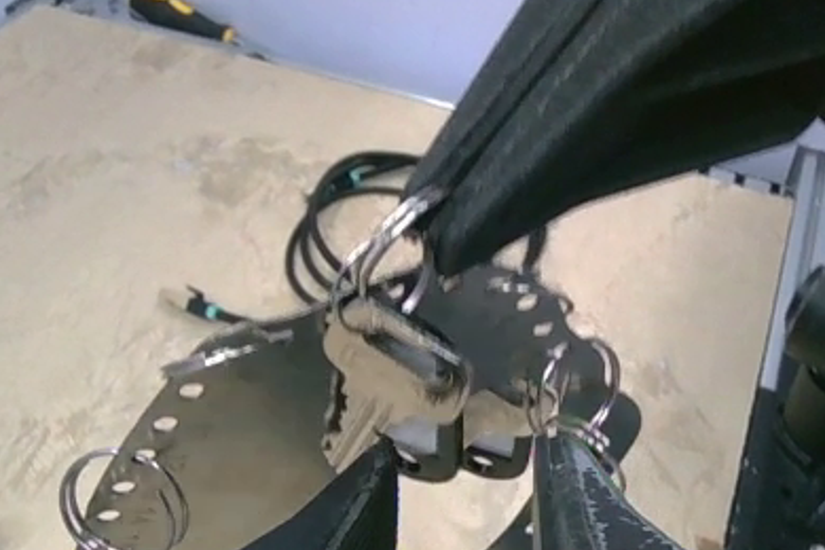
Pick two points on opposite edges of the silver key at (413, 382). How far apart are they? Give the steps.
Real span ~ 2.1 cm
Edges: (343, 382), (468, 382)
Span in the image = 468 - 343 = 125 px
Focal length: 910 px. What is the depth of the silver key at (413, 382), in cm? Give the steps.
Distance from the camera = focal length * real span / span in the image = 910 * 2.1 / 125 = 15.3 cm
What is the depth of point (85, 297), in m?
0.585
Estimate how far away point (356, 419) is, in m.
0.152
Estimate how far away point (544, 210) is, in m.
0.147
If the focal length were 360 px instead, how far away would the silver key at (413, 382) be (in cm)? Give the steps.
Distance from the camera = focal length * real span / span in the image = 360 * 2.1 / 125 = 6.0 cm
